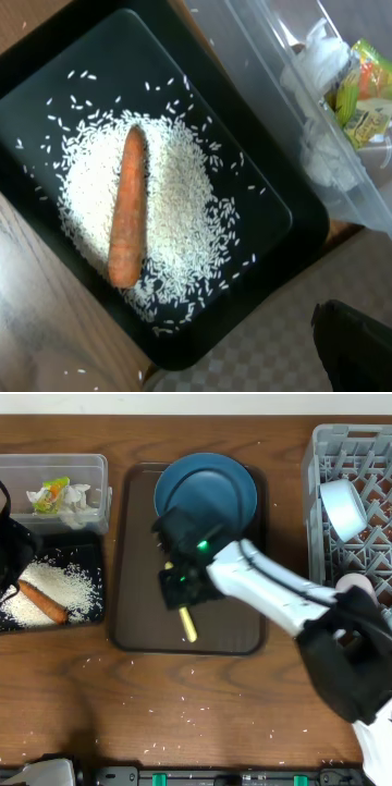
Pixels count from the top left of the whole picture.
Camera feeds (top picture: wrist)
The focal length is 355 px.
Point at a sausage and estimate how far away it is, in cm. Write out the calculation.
Location: (127, 207)
Edges: (124, 290), (137, 125)
Span in pixels = √((137 − 124)² + (290 − 125)²) = 166 px
Actual span ≈ 13.6 cm
Depth = focal length × actual span ÷ span in pixels = 355 × 13.6 ÷ 166 = 29.1 cm
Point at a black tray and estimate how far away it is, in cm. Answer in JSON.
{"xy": [17, 82], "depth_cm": 28.5}
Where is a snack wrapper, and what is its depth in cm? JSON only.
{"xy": [366, 93], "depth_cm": 27.5}
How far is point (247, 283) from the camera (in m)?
0.316
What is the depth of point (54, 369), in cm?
30.0
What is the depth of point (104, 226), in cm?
29.7
